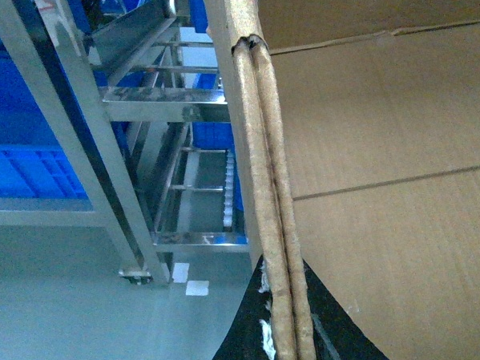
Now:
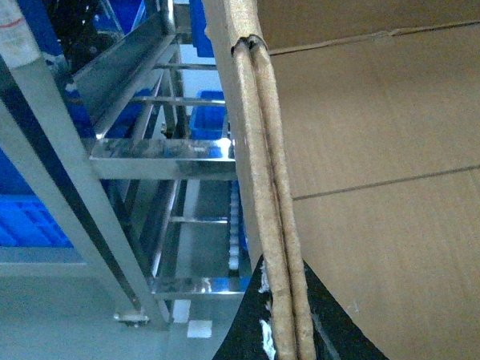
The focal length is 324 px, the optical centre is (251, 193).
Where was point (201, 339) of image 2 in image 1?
[198, 297]
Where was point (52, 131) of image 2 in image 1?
[74, 74]
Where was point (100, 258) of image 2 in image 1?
[108, 204]
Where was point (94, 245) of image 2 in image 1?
[104, 190]
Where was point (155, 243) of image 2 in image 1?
[156, 205]
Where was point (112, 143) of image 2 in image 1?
[121, 90]
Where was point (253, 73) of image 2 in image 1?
moved
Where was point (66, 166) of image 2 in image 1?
[83, 108]
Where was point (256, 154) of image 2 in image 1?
moved
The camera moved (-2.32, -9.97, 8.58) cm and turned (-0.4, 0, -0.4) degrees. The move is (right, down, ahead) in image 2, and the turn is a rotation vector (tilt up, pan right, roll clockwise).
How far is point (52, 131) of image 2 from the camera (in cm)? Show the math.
In image 1: (74, 74)
Lens distortion: small
With the camera's turn undone = (74, 74) rotated by (0.4, 0, 0.4) degrees = (74, 70)
Shift in y = 70 - 131 = -61 px
Pixels from centre = 70 - 193 = -123 px
Depth = (focal length × move down - pixels from centre × move ahead) / shift = (324 × (-9.97) - (-123) × 8.58) / (-61) = (-3230.28 - (-1055.34)) / (-61) = -2174.94 / (-61) = 35.7 cm
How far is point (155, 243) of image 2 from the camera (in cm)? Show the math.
In image 1: (156, 205)
Lens distortion: small
With the camera's turn undone = (156, 205) rotated by (0.4, 0, 0.4) degrees = (156, 202)
Shift in y = 202 - 243 = -41 px
Pixels from centre = 202 - 193 = 9 px
Depth = (focal length × move down - pixels from centre × move ahead) / shift = (324 × (-9.97) - 9 × 8.58) / (-41) = (-3230.28 - 77.22) / (-41) = -3307.5 / (-41) = 80.7 cm
